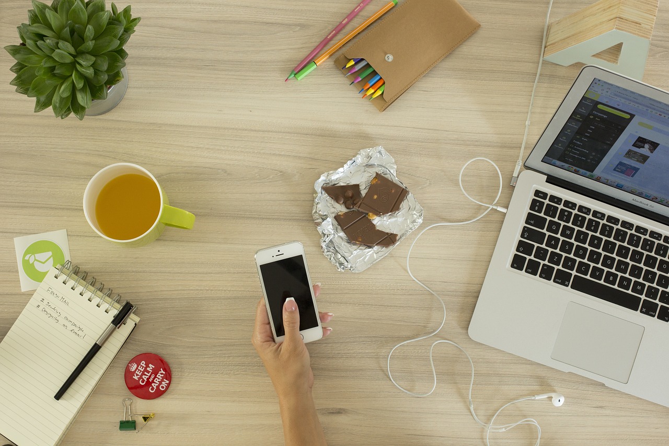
[INFO] the black ballpoint pen grasp width: 1 centimetre.
[INFO] required jaw opening for the white smartphone: 6 centimetres.
[INFO] length estimate for the keyboard key near (x=606, y=293): 9 centimetres.
[INFO] the keyboard key near (x=606, y=293) / the aluminum foil wrapper near (x=383, y=222) distance: 30 centimetres.
[INFO] object width the aluminum foil wrapper: 14 centimetres.
[INFO] depth of the green ceramic mug: 53 centimetres.
[INFO] real length of the black ballpoint pen: 15 centimetres.
[INFO] the green ceramic mug length: 13 centimetres.
